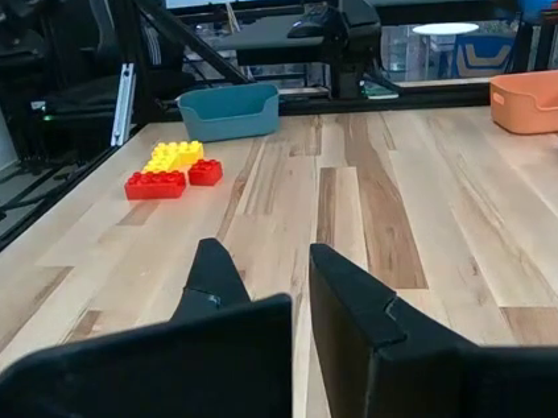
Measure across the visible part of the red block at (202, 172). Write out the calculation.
Real span ≈ 4.0 cm
Endpoints: (189, 172), (222, 172)
Span in pixels = 222 - 189 = 33 px
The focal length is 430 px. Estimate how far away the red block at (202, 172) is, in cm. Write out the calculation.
Depth = focal length * real span / span in pixels = 430 * 4.0 / 33 = 52.1 cm
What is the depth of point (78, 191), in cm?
54.2
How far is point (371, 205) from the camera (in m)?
0.446
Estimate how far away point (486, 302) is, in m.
0.307
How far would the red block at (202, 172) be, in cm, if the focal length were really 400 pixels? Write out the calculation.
Depth = focal length * real span / span in pixels = 400 * 4.0 / 33 = 48.5 cm
